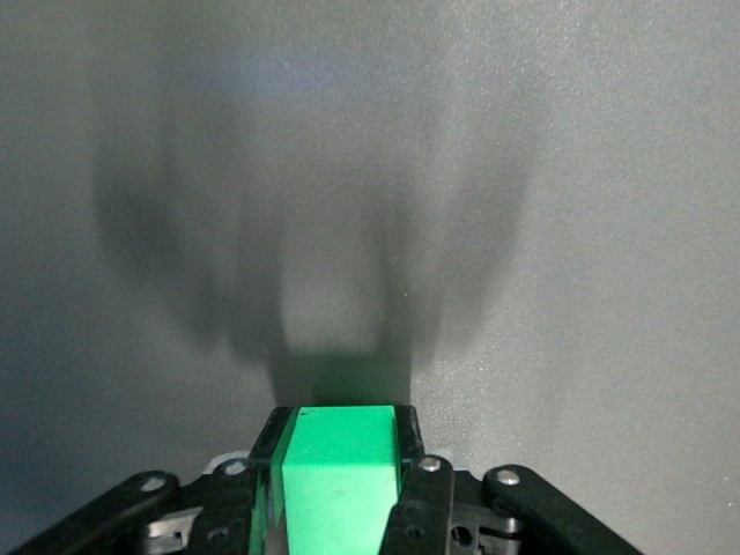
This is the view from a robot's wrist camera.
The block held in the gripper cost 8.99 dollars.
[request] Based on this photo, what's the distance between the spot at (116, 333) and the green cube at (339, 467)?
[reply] About 0.100 m, straight-line.
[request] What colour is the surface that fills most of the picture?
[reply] Grey
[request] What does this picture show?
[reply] A black robotic gripper holds a bright green block in front of a plain grey surface with soft shadows on it.
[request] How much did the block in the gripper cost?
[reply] 8.99 dollars
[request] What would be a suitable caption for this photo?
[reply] A green block held between the black jaws of a gripper.
